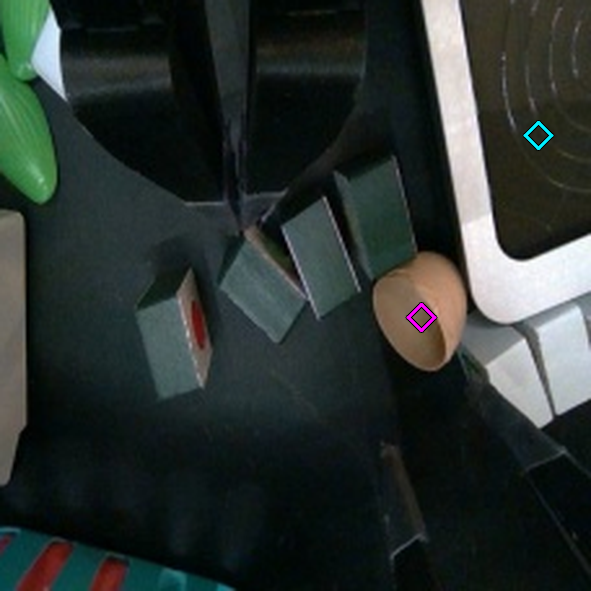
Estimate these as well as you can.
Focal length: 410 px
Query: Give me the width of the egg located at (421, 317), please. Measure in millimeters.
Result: 42mm
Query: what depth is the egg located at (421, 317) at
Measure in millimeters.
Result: 187mm
